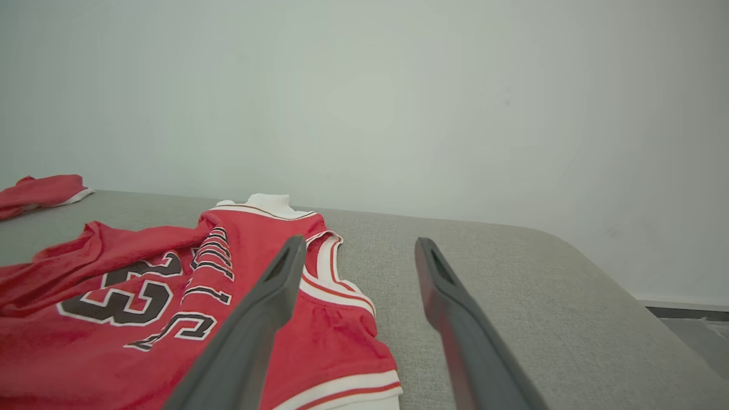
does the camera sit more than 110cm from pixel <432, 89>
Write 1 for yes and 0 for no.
0
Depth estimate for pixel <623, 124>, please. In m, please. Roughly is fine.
Approximately 0.57m.
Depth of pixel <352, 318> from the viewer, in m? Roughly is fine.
Somewhere near 0.22m.
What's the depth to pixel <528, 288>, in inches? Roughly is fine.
Its depth is about 12in.
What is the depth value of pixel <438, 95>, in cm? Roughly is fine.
Estimated at 57cm.
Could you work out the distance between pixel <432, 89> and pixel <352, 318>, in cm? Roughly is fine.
roughly 50cm
